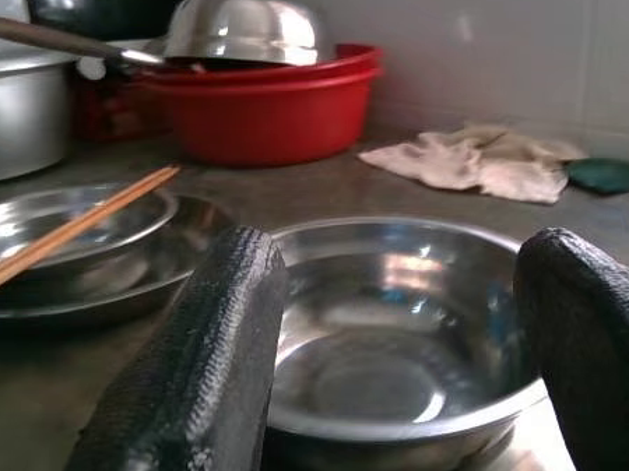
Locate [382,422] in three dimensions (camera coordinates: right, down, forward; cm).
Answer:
(2.9, 7.7, 23.9)

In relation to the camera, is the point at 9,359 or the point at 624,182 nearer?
the point at 9,359

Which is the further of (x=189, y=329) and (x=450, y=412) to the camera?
(x=450, y=412)

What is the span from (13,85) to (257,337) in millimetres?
590

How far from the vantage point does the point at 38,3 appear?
874 mm

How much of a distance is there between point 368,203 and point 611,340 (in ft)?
1.401

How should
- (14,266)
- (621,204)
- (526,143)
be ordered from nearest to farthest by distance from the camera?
(14,266), (621,204), (526,143)

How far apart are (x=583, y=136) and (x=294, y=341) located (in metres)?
0.440

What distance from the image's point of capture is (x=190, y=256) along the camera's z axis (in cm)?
35.7

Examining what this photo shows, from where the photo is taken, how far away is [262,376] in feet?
0.266

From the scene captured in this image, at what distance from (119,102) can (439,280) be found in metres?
0.622

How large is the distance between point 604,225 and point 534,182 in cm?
9.8

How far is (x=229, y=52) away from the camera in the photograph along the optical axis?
58.0cm

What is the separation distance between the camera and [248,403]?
0.240ft

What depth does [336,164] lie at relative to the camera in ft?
1.999

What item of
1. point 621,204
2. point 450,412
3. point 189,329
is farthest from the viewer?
point 621,204

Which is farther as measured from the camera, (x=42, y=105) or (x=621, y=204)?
(x=42, y=105)

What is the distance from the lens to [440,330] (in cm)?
27.1

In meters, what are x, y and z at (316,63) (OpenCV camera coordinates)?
(0.003, -0.184, 0.596)

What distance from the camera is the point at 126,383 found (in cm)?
6.3

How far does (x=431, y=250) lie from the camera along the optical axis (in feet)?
0.924

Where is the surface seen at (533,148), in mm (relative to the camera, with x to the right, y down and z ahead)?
(225, -89, 564)

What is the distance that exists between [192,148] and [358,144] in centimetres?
19.3
